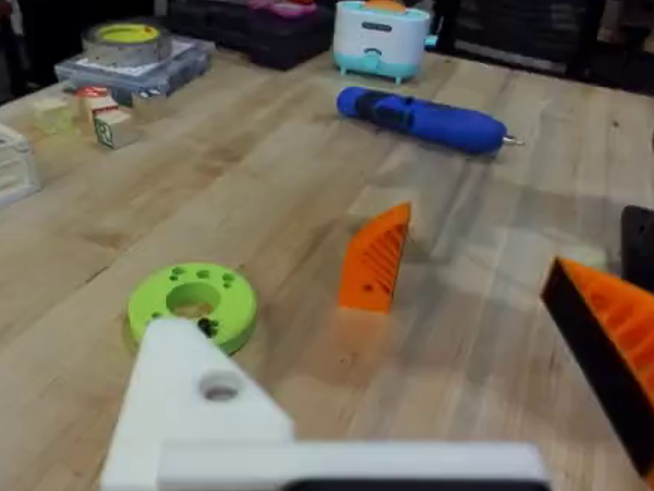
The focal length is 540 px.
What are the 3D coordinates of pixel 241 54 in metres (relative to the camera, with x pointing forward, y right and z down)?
(0.862, -0.136, -0.302)

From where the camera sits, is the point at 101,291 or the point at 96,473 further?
the point at 101,291

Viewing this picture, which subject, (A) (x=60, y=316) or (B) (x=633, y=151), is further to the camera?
(B) (x=633, y=151)

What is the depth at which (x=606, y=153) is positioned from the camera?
0.686 metres

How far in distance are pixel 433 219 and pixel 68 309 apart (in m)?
0.332

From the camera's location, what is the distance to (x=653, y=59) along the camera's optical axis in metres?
1.753

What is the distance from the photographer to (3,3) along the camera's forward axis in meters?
1.328

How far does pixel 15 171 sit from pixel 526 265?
467mm

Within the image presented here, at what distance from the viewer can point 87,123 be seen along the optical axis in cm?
60.8

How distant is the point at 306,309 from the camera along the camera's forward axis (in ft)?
1.346

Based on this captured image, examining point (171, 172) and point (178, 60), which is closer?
point (171, 172)

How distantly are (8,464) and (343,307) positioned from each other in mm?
239

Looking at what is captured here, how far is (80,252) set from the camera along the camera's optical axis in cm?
43.7

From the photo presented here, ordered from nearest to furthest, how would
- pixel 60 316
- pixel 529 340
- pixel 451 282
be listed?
pixel 60 316, pixel 529 340, pixel 451 282

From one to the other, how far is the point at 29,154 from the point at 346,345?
33.5 centimetres

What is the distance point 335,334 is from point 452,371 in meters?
0.084

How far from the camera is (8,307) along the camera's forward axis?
37.9cm

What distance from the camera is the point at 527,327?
421mm

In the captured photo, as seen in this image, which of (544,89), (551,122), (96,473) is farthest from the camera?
(544,89)

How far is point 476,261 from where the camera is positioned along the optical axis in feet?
1.580

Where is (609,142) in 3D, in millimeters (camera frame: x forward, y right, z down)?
(712, 355, -129)

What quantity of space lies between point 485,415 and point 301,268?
0.180 m

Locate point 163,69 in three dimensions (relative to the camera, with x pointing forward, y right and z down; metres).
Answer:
(0.695, -0.211, -0.227)
